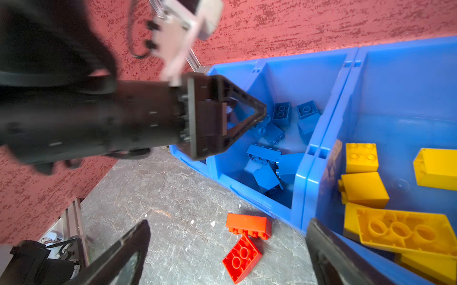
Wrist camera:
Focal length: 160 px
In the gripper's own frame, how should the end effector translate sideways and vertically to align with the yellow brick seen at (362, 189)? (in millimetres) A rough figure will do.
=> right 165, then down 50
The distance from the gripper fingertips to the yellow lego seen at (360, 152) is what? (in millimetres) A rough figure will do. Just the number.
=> 216
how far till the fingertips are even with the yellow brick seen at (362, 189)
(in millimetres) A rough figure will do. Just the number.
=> 88
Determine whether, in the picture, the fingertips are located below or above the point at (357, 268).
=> above
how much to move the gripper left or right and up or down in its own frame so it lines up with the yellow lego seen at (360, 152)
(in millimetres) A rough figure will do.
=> right 178, then down 21
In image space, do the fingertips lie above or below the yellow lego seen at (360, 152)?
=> below
